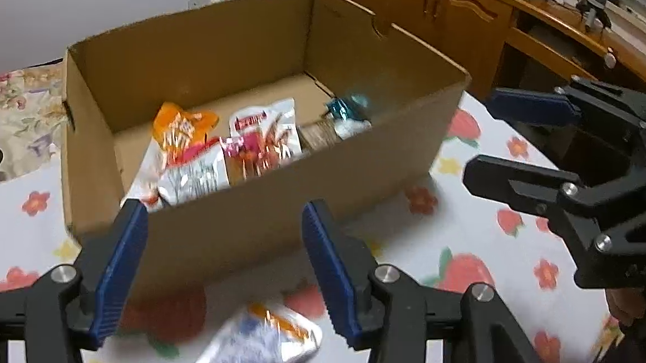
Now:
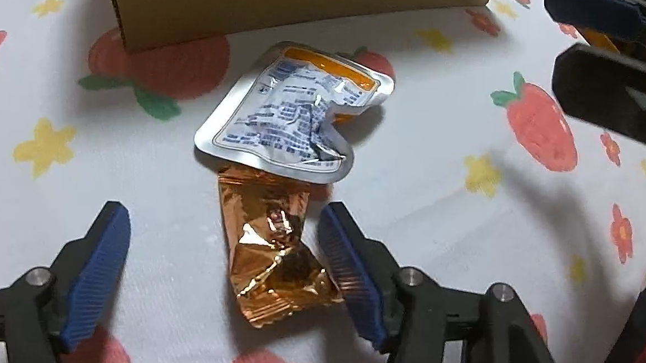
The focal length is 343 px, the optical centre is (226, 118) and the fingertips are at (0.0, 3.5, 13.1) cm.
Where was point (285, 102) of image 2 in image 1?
[243, 358]
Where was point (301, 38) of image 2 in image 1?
[258, 282]
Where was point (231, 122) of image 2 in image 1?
out of view
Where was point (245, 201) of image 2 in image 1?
out of view
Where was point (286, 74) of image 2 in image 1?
[247, 331]
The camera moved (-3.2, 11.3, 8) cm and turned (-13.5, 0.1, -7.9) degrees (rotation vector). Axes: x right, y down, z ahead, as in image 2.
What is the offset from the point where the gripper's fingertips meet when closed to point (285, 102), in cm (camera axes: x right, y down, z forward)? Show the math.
Same point in image 1: (243, 358)
Lens distortion: too large to triangulate
Depth: about 13.9 cm
Right of the camera = (x - centre x) * depth / focal length = (285 - 226) * 13.9 / 343 = 2.4 cm
Down from the camera = (y - centre y) * depth / focal length = (102 - 118) * 13.9 / 343 = -0.6 cm
Offset = (right, down, depth) - fingertips = (2.4, -0.6, 13.9) - (0.0, 3.5, 13.1) = (2.4, -4.1, 0.8) cm
Would the fingertips close on that exact spot? no
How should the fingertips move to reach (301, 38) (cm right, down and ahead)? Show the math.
Same point in image 1: (258, 282)
Lens distortion: too large to triangulate
Depth: about 18.6 cm
Right of the camera: about 4.2 cm
Down from the camera: about -4.5 cm
Offset = (right, down, depth) - fingertips = (4.2, -4.5, 18.6) - (0.0, 3.5, 13.1) = (4.2, -8.0, 5.5) cm
Would the fingertips close on that exact spot? no
